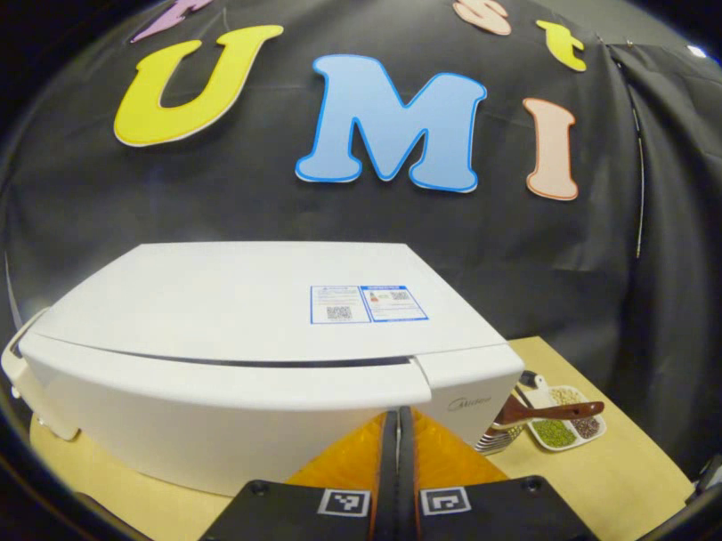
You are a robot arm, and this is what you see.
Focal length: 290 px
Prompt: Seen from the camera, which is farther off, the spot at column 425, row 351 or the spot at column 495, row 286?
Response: spot at column 495, row 286

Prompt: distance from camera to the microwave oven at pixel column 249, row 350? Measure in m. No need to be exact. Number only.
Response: 0.16

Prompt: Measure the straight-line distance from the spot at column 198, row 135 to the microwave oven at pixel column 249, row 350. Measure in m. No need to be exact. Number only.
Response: 0.47

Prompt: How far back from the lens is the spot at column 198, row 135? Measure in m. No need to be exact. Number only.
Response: 0.40

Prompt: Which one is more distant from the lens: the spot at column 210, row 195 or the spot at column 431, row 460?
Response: spot at column 210, row 195

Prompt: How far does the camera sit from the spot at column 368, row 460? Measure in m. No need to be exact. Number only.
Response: 0.09

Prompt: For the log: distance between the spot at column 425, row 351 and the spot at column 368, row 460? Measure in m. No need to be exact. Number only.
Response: 0.10

